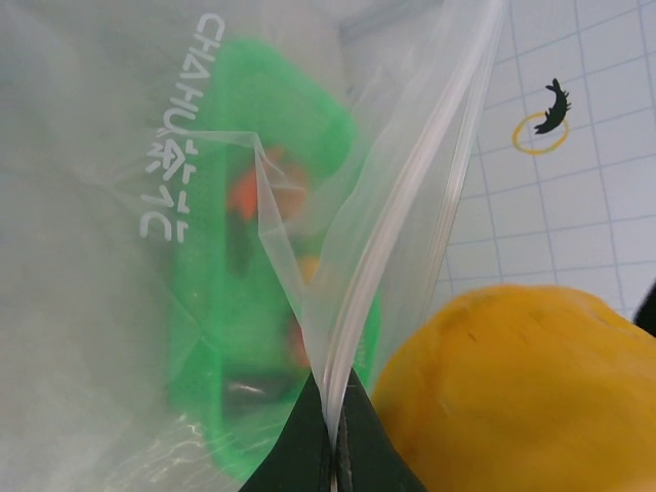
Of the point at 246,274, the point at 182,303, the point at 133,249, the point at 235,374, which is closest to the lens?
the point at 133,249

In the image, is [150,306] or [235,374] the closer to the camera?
[150,306]

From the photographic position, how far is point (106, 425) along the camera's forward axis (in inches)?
11.94

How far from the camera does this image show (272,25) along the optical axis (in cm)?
55.8

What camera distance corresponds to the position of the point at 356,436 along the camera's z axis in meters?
0.06

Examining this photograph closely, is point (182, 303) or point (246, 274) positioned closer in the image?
point (182, 303)

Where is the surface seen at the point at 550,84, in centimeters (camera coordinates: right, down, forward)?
(35.5, -25.9, 63.0)

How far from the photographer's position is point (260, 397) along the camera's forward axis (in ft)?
1.43

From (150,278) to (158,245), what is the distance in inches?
1.22

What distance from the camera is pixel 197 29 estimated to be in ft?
1.44

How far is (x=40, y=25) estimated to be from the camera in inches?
11.88

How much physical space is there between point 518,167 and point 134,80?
57.6cm

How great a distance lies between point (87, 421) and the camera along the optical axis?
0.29 metres

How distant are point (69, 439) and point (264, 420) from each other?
0.652ft

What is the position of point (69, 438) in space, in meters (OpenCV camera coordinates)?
(-0.182, 0.135, 0.281)

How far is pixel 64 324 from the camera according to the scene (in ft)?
0.95

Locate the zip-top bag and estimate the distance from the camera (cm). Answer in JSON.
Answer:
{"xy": [153, 205], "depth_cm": 36.3}

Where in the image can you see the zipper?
(401,201)

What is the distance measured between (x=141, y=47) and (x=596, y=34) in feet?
2.08
